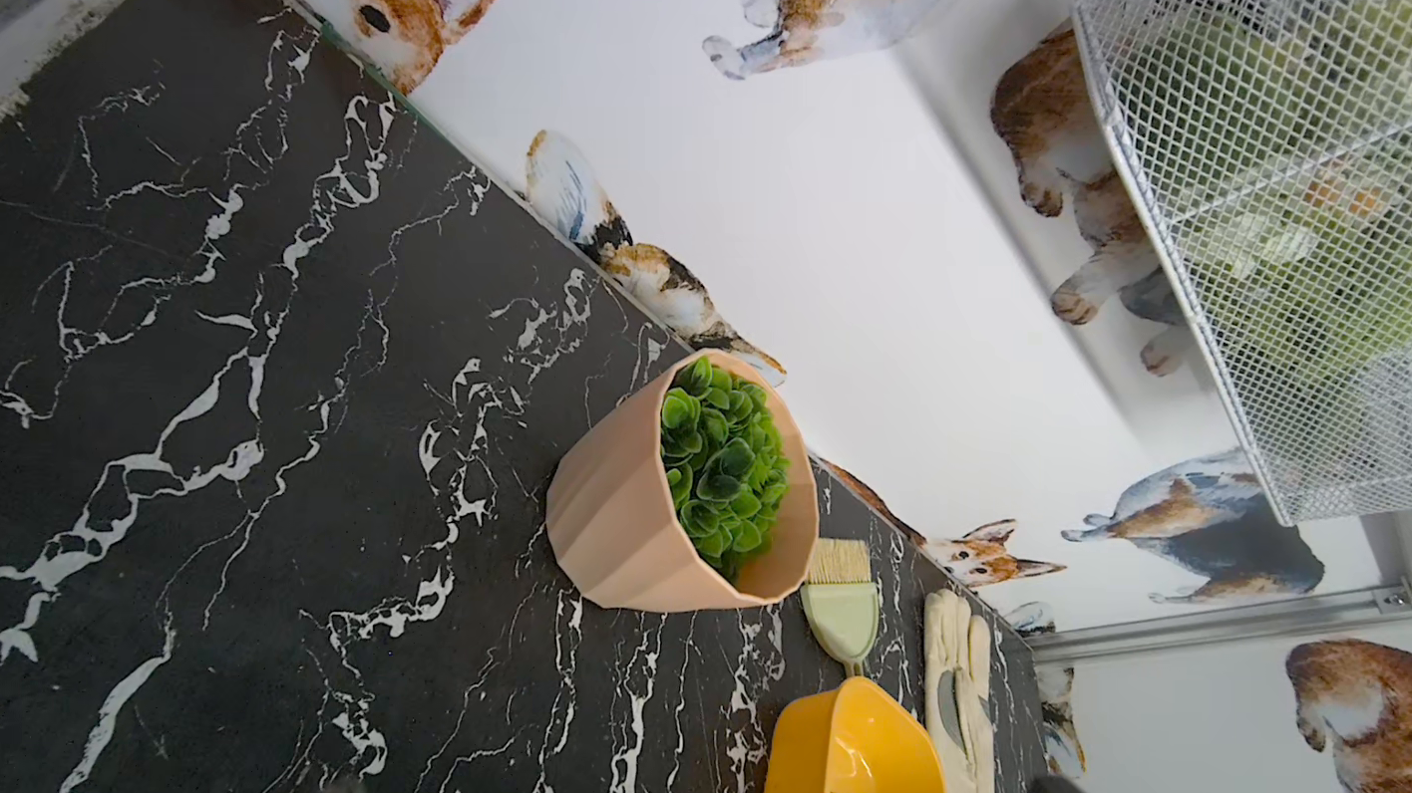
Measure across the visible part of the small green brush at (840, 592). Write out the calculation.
True size ≈ 10.4 cm
Endpoints: (840, 540), (840, 661)
Apparent size = 661 − 540 = 121 px
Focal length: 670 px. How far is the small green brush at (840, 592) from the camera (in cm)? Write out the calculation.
Distance from the camera = focal length × true size / apparent size = 670 × 10.4 / 121 = 57.6 cm
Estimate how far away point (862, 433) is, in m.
0.678
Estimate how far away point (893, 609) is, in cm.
69.5
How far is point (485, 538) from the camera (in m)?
0.377
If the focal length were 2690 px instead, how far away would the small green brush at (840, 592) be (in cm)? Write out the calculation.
Distance from the camera = focal length × true size / apparent size = 2690 × 10.4 / 121 = 231.2 cm
